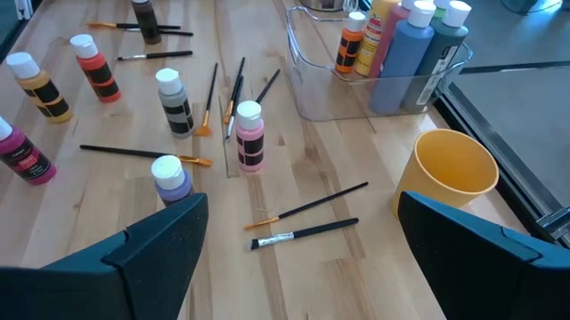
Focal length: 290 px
Shove the grey-labelled bottle at (173,96) away from the magenta bottle at (22,156): does it go left or right in this picture?

Right

If you tore the picture into two strips with a vertical tear separating the magenta bottle at (22,156) from the grey-labelled bottle at (173,96), which strip would the grey-labelled bottle at (173,96) be on, the left or right strip?

Right

Reading the objects left to right like words in a sentence, does the pink bottle at (250,121) come before or after the red bottle at (92,60)?

After

